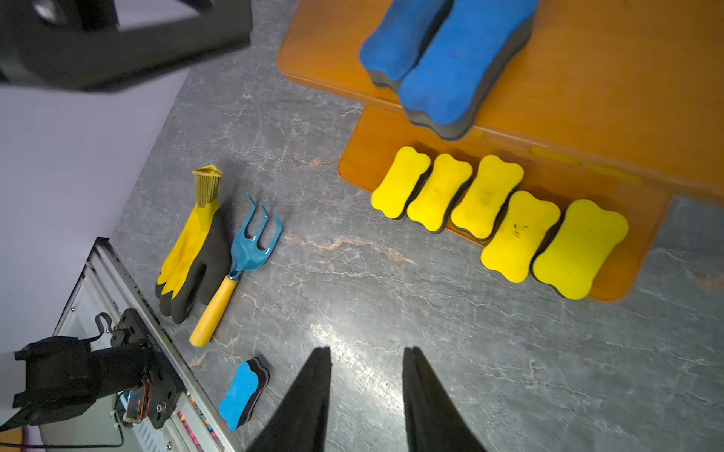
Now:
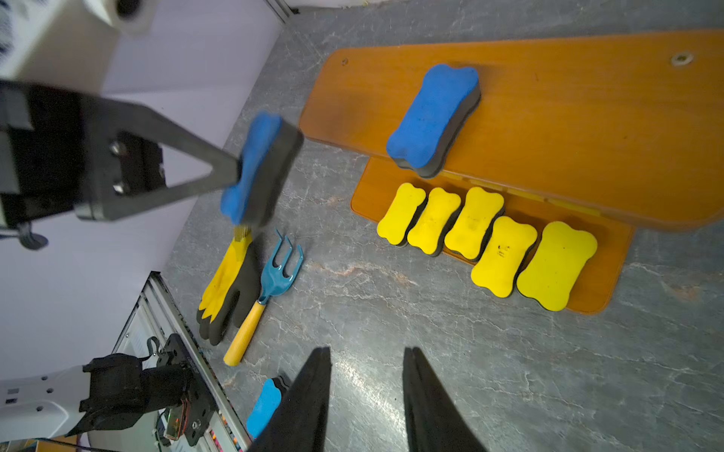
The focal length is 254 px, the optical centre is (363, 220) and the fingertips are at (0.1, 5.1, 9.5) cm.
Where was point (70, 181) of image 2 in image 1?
out of view
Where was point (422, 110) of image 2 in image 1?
[454, 43]
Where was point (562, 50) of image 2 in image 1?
out of view
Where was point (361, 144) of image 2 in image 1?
[363, 90]
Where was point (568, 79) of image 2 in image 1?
[672, 7]
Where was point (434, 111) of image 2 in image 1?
[472, 45]
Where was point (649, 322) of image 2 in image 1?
[668, 311]
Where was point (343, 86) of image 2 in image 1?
[337, 8]
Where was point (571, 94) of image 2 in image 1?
[676, 29]
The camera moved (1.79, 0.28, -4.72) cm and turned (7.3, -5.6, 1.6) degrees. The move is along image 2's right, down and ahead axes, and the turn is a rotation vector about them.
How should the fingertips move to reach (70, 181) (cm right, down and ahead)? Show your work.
Match in image 1: out of view, so can't triangulate
Depth ≈ 13.0 cm
Right of the camera ≈ -15.0 cm
Down from the camera ≈ -1.8 cm
Offset = (right, down, depth) - fingertips = (-15.0, -1.8, 13.0) - (0.1, 5.1, 9.5) = (-15.1, -6.9, 3.5) cm
Between the fingers? no
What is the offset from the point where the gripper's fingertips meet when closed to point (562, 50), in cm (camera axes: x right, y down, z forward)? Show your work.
Match in image 1: out of view, so can't triangulate
Depth ≈ 15.8 cm
Right of the camera ≈ 12.4 cm
Down from the camera ≈ -9.9 cm
Offset = (right, down, depth) - fingertips = (12.4, -9.9, 15.8) - (0.1, 5.1, 9.5) = (12.3, -15.0, 6.3) cm
Between the fingers? no
